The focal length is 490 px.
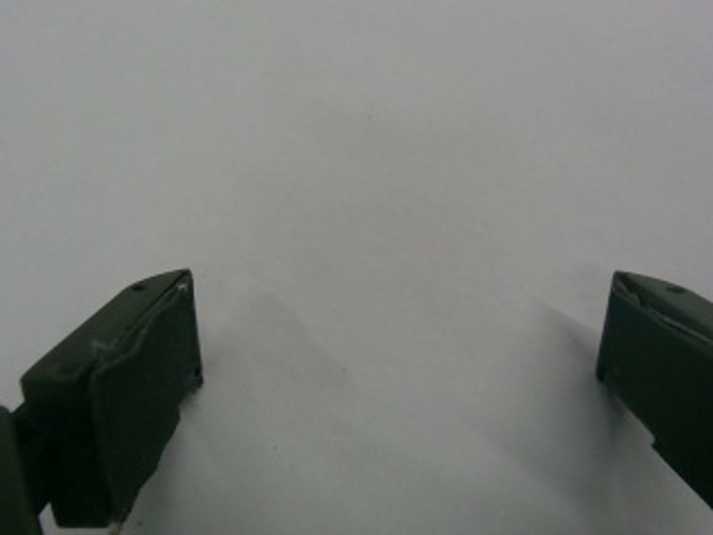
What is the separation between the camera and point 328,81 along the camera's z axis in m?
0.144

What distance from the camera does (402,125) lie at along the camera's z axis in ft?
0.451

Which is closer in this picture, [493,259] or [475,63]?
[493,259]

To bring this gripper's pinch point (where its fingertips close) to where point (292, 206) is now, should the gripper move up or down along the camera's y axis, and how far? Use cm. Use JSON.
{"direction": "up", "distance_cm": 2.4}

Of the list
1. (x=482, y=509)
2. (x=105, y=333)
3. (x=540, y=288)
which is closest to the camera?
(x=105, y=333)

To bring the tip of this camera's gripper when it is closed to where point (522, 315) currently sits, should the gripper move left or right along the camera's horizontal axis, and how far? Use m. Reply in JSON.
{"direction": "right", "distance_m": 0.030}

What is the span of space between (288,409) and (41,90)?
11.8 centimetres

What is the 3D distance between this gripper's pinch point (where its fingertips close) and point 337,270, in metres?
0.016

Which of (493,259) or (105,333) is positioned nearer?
(105,333)

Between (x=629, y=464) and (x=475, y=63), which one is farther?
(x=475, y=63)

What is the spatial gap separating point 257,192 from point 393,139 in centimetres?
4.1

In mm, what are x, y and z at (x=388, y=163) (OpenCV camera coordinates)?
(9, -28, 130)

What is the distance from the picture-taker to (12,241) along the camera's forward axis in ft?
0.379

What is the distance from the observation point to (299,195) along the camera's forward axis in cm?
12.5

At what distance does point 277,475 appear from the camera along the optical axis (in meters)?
0.094

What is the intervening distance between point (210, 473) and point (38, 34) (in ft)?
0.476

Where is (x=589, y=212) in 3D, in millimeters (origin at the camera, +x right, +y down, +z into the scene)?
(61, -14, 126)

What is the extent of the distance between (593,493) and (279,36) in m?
0.151

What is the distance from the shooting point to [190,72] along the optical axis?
0.476 feet

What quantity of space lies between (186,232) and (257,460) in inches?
2.22

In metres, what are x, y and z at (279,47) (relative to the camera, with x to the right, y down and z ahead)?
(-0.024, -0.069, 0.151)

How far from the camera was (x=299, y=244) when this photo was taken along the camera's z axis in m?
0.118

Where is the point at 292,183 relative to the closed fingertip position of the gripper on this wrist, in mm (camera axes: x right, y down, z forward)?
(-26, -30, 14)

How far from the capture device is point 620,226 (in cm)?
12.4

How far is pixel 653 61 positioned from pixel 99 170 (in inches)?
6.64

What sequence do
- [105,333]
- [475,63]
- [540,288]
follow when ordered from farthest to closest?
[475,63] > [540,288] > [105,333]

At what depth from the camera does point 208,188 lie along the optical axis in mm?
125
